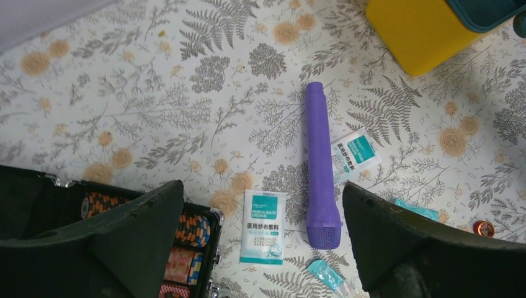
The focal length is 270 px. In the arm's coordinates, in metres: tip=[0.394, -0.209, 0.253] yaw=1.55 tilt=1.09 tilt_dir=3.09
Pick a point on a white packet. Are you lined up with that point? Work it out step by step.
White packet: pixel (263, 211)
Spot straight below the gripper: (252, 201)
Offset right in the picture ≈ 0.016 m
Offset up in the picture ≈ -0.014 m
Picture right, in the arm's axes = (cos(yaw), sin(yaw)) = (cos(1.55), sin(1.55)) = (0.021, 1.000)
Picture up, in the arm's axes = (-sin(yaw), cos(yaw)) = (-1.000, 0.021)
Move = offset right × picture right + offset up × picture up = 0.016 × (0.021, 1.000) + (-0.014) × (-1.000, 0.021) = (0.014, 0.016) m
New position = tip + move = (0.394, -0.209) + (0.014, 0.016) = (0.408, -0.193) m
Length of the move = √(0.014² + 0.016²) = 0.021 m
Lined up (within 0.02 m)? 0.021 ≥ 0.02, so no
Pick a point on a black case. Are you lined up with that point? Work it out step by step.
Black case: pixel (53, 208)
Spot straight below the gripper: (252, 201)
Offset right in the picture ≈ -0.246 m
Offset up in the picture ≈ -0.012 m
Picture right, in the arm's axes = (cos(yaw), sin(yaw)) = (cos(1.55), sin(1.55)) = (0.021, 1.000)
Picture up, in the arm's axes = (-sin(yaw), cos(yaw)) = (-1.000, 0.021)
Move = offset right × picture right + offset up × picture up = -0.246 × (0.021, 1.000) + (-0.012) × (-1.000, 0.021) = (0.007, -0.246) m
New position = tip + move = (0.394, -0.209) + (0.007, -0.246) = (0.401, -0.455) m
Length of the move = √(0.007² + (-0.246)²) = 0.246 m
Lined up (within 0.02 m)? 0.246 ≥ 0.02, so no
